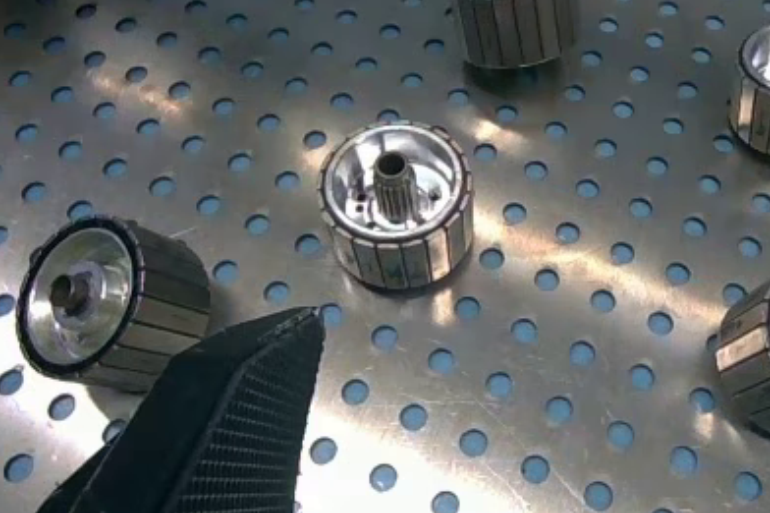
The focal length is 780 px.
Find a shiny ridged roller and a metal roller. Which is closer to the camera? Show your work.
Shiny ridged roller: at (517, 16), depth ≈ 22.5 cm
Metal roller: at (116, 293), depth ≈ 17.7 cm
Compare the depths: 17.7 < 22.5
Closer to the camera: metal roller
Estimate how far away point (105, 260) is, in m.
0.181
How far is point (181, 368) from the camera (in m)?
0.077
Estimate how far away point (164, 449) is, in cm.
6.6
